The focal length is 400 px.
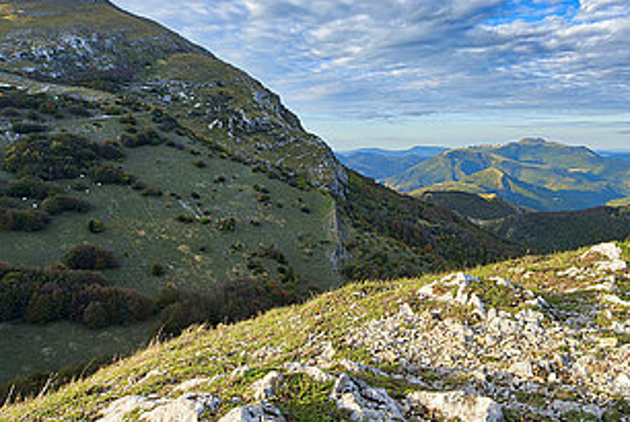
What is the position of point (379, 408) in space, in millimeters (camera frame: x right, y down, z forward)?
(1296, 3293, 7281)

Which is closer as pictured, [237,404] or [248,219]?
[237,404]

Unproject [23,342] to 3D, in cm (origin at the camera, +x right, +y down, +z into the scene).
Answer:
(-1159, 526, 2195)

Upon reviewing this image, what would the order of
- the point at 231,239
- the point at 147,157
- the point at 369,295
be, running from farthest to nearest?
the point at 147,157, the point at 231,239, the point at 369,295

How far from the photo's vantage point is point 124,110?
5636 centimetres

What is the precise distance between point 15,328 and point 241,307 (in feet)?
30.9

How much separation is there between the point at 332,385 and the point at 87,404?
207 inches

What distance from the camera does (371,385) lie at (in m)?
8.13

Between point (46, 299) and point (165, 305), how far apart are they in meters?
5.03

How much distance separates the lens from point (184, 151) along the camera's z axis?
49.9 m

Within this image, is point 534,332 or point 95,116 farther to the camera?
point 95,116

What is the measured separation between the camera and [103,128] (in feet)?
160

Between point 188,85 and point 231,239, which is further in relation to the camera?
point 188,85

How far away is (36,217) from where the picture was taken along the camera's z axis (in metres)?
31.4

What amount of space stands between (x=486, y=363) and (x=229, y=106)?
6924 centimetres

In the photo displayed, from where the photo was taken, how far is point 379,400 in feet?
24.7

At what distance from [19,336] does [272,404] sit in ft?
62.5

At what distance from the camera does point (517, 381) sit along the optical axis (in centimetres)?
830

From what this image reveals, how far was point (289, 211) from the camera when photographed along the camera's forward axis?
140 ft

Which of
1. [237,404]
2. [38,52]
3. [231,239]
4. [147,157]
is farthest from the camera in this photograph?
[38,52]

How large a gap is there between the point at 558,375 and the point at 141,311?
21.1 m

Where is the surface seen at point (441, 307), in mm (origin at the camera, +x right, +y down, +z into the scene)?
(4096, 2887, 12181)

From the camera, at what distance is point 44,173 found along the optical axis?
3797 centimetres
